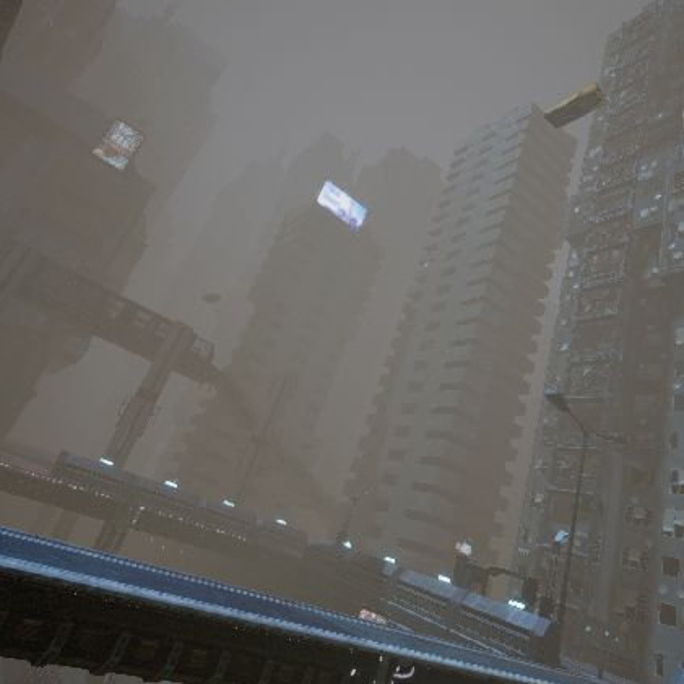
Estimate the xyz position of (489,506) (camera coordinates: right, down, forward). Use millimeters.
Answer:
(17974, 19348, 62775)

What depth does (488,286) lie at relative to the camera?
6543 centimetres

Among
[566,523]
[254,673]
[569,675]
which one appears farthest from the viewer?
[566,523]

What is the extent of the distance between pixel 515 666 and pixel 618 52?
68.8 meters

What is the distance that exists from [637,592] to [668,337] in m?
20.2

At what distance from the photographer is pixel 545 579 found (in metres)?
41.3

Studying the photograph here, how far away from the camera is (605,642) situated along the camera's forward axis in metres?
38.1

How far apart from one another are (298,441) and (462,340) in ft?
103

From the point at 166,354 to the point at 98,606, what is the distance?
48.7 meters

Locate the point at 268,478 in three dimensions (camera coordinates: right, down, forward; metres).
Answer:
(-10.20, 19.40, 79.02)

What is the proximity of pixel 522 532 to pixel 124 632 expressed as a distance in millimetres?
40385

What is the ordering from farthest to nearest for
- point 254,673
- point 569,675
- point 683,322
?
point 683,322
point 569,675
point 254,673

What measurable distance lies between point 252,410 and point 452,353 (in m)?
25.9

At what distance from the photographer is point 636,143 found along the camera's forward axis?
2163 inches

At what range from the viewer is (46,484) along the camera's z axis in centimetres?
4332

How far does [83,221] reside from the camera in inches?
2713

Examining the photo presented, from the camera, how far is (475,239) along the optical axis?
2832 inches

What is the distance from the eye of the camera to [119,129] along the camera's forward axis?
246 ft

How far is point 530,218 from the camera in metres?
72.1

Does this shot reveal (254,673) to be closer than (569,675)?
Yes

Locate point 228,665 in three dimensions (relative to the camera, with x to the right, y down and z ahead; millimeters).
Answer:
(-2840, 8263, 14560)

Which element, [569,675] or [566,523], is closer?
[569,675]

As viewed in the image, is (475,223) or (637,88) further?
(475,223)
